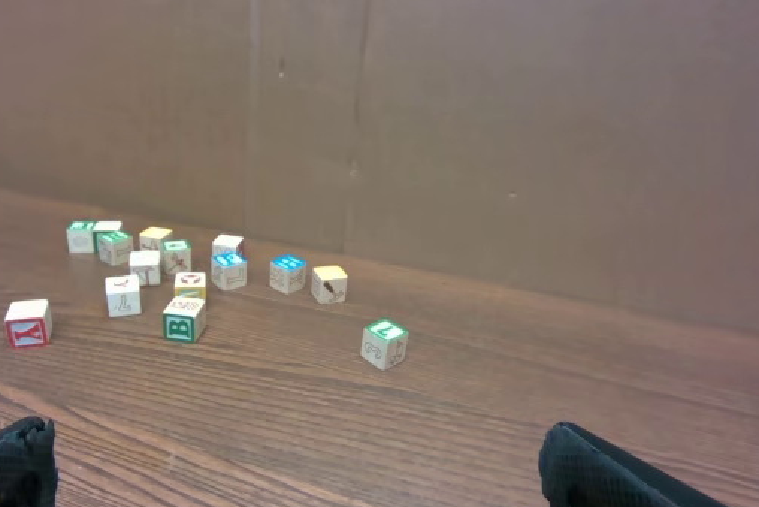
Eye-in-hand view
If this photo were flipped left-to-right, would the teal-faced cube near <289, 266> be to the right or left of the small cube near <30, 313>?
left

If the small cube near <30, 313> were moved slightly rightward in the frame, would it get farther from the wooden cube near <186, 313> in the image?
no

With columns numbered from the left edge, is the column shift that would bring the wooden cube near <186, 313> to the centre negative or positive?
positive

